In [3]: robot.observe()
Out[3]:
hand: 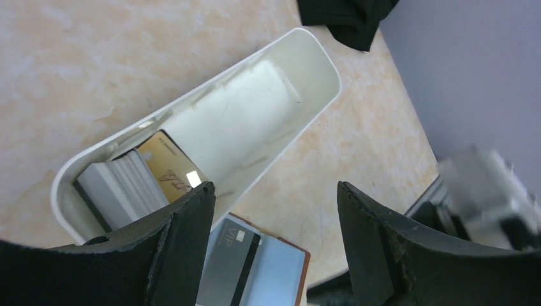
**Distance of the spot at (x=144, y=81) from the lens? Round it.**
The camera is separated from the spot at (x=144, y=81) by 30 centimeters.

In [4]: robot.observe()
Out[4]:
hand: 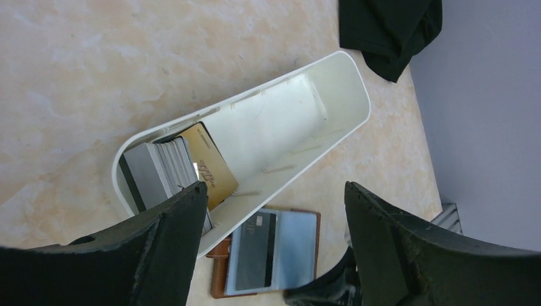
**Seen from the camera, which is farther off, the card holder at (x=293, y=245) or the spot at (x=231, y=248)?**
Of the card holder at (x=293, y=245) and the spot at (x=231, y=248), the one with the larger depth is the card holder at (x=293, y=245).

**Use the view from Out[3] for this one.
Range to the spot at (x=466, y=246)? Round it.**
The spot at (x=466, y=246) lies at roughly 7 centimeters from the camera.

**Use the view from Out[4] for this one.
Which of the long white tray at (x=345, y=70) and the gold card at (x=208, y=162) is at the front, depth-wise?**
Comparing the long white tray at (x=345, y=70) and the gold card at (x=208, y=162), the smaller distance from the camera belongs to the gold card.

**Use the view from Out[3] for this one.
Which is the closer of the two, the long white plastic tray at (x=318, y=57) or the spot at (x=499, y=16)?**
Of the long white plastic tray at (x=318, y=57) and the spot at (x=499, y=16), nearest the camera position is the long white plastic tray at (x=318, y=57).

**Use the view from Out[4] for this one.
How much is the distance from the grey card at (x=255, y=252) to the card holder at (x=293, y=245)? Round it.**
Measured in 3D, the distance from the grey card at (x=255, y=252) to the card holder at (x=293, y=245) is 6 centimeters.

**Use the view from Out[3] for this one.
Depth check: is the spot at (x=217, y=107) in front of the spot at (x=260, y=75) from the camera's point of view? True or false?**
True

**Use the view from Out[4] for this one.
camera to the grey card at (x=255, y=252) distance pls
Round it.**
Relative to the camera, the grey card at (x=255, y=252) sits at a depth of 32 centimeters.

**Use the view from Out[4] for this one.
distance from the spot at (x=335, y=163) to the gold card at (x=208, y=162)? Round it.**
The Euclidean distance from the spot at (x=335, y=163) to the gold card at (x=208, y=162) measures 23 centimeters.

